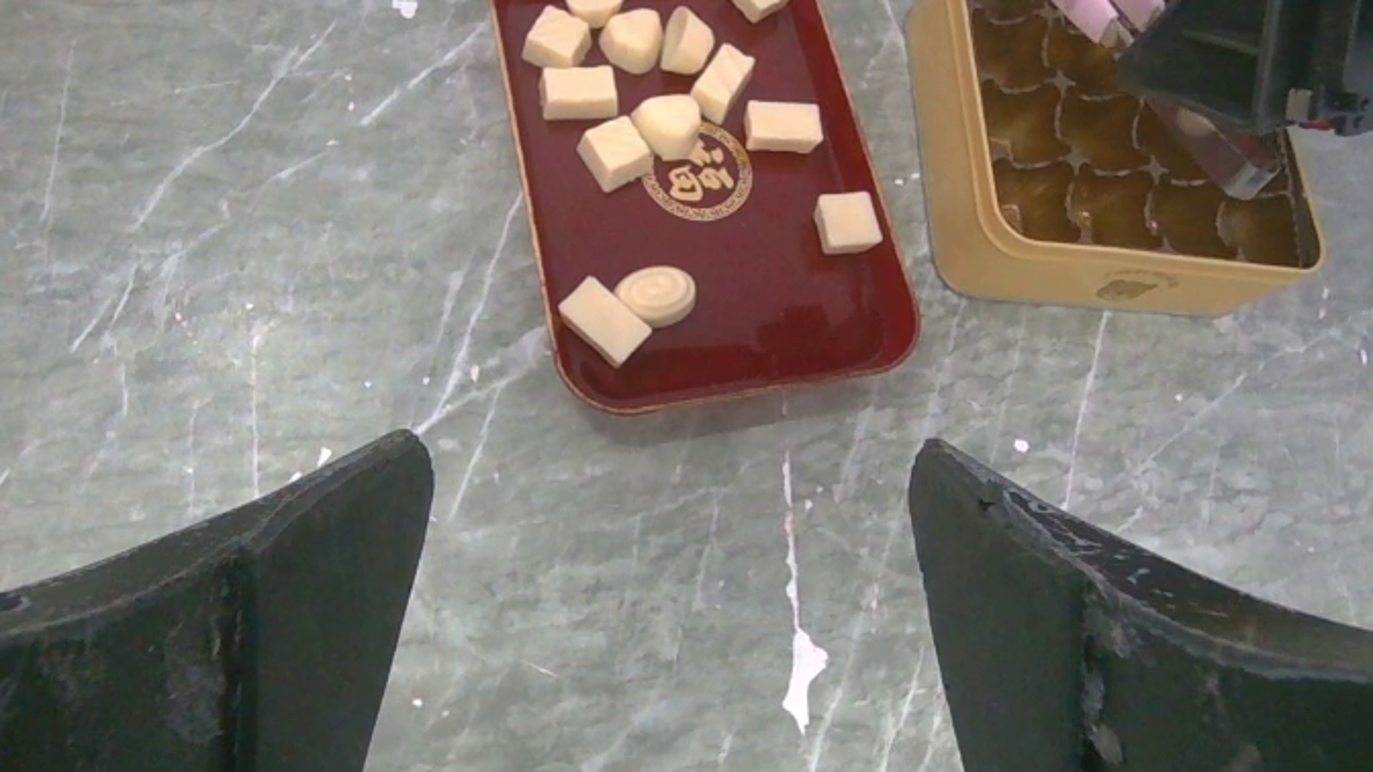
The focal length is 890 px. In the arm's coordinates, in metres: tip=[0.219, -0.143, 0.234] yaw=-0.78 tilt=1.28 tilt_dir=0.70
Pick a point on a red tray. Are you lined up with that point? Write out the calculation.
Red tray: at (803, 315)
Where the gripper would land, going straight down: (532, 588)
Gap right in the picture ≈ 0.115 m
Gap up in the picture ≈ 0.127 m
Picture right, in the arm's axes = (cos(yaw), sin(yaw)) = (cos(-0.78), sin(-0.78)) = (0.711, -0.703)
Picture up, in the arm's axes = (-sin(yaw), cos(yaw)) = (0.703, 0.711)
Move = gap right · picture right + gap up · picture up = 0.115 · (0.711, -0.703) + 0.127 · (0.703, 0.711) = (0.171, 0.009) m
New position = tip + move = (0.219, -0.143) + (0.171, 0.009) = (0.390, -0.134) m
Distance to move = √(0.171² + 0.009²) = 0.171 m
Lined up (within 0.02 m)? 0.171 ≥ 0.02, so no
